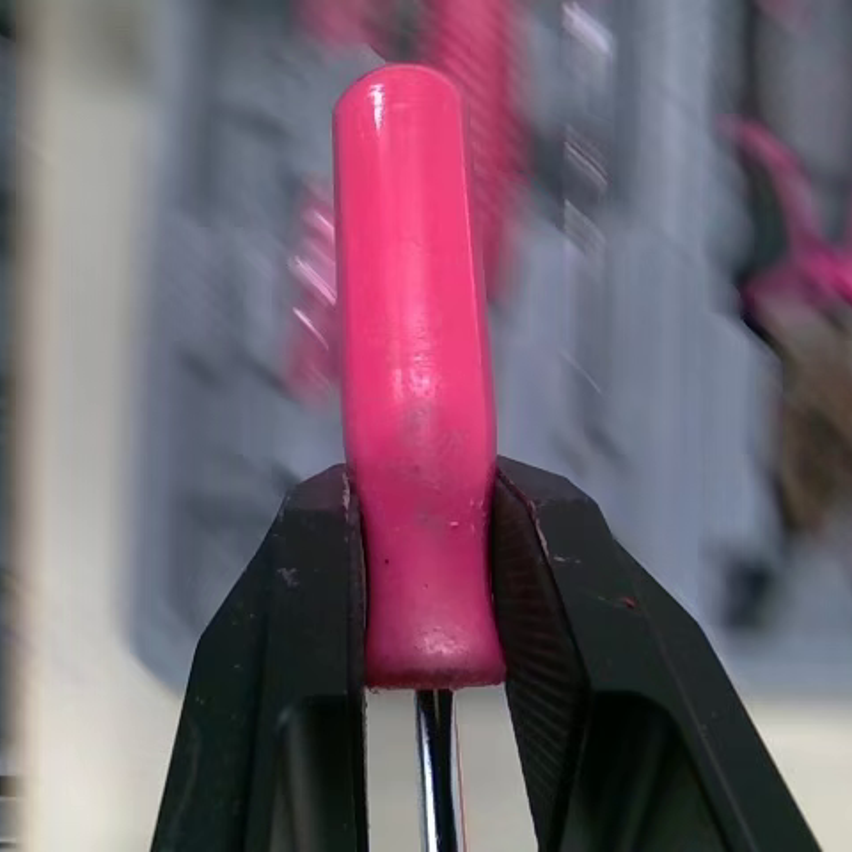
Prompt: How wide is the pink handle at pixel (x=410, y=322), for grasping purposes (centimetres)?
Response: 1.9 centimetres

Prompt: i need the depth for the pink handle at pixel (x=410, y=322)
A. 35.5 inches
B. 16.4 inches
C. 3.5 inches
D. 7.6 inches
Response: C. 3.5 inches

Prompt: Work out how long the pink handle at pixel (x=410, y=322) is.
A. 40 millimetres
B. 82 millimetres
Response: B. 82 millimetres

